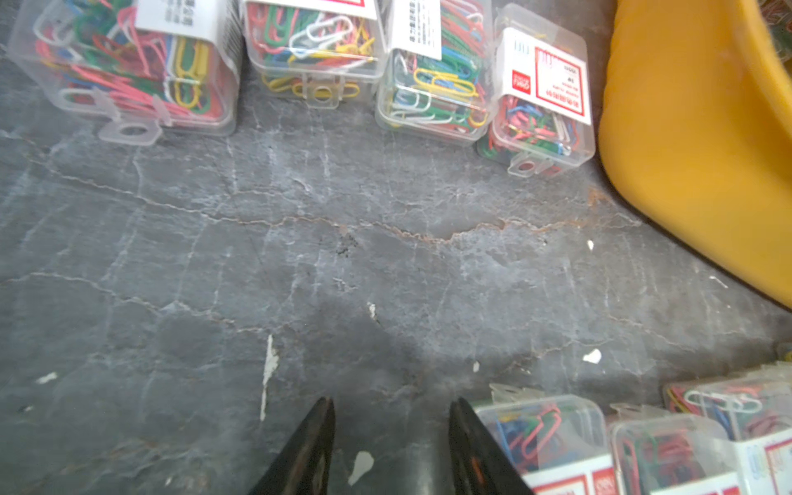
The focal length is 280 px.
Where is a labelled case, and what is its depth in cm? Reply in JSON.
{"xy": [317, 54], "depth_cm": 10.2}
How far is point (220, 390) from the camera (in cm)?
9.1
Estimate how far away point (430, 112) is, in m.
0.120
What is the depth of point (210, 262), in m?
0.098
